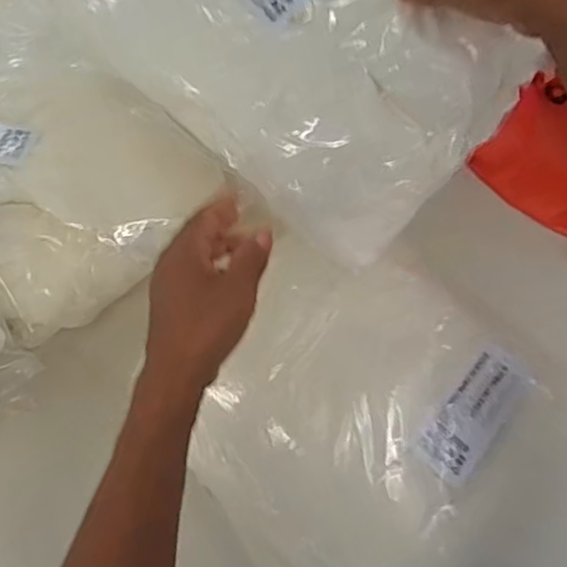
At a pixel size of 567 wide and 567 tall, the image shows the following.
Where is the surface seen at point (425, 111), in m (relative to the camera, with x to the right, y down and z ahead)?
(0.115, -0.146, 0.527)

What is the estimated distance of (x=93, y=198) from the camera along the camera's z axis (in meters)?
0.568

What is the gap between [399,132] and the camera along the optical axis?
0.533m

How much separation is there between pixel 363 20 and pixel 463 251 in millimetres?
244

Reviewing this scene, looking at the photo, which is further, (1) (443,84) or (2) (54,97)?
(2) (54,97)

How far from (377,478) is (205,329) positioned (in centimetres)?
21.4

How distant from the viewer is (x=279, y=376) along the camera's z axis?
0.522 meters

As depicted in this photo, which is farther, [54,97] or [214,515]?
[54,97]

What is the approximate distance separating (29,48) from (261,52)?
0.294 m

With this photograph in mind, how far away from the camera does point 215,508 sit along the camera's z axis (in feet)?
1.779

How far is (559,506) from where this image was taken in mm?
525

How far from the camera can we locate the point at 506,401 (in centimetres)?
54.2

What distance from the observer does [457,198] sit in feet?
2.097

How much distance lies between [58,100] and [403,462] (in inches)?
18.53

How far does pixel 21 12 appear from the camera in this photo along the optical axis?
0.644 metres

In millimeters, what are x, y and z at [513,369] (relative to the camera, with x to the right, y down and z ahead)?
(184, 68, 549)

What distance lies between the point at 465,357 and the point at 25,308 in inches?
15.27

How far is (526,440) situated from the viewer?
53.7 centimetres

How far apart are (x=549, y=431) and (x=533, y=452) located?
0.021m

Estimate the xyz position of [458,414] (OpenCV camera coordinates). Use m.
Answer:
(0.134, 0.102, 0.526)
